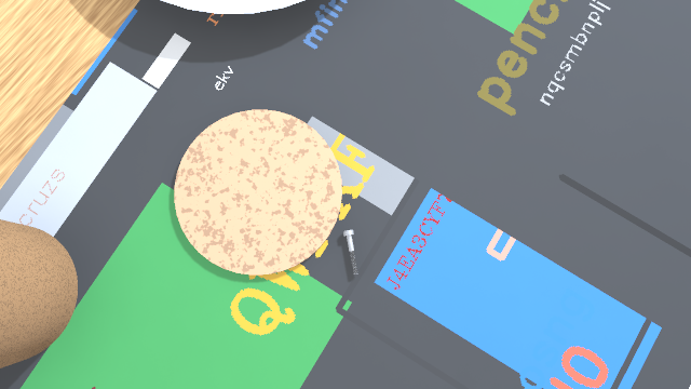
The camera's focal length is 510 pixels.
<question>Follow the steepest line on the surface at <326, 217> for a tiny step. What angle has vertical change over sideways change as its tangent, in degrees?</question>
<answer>0</answer>
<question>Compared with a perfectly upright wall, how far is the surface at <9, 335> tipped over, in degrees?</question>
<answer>3</answer>
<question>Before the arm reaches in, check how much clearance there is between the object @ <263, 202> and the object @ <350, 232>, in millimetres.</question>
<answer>6</answer>
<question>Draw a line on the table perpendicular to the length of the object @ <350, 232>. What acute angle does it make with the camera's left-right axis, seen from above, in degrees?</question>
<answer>15</answer>
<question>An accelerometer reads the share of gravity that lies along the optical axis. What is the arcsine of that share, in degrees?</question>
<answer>81</answer>
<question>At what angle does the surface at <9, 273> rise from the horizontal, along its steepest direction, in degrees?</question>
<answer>87</answer>
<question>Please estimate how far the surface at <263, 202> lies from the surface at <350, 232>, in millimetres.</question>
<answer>51</answer>
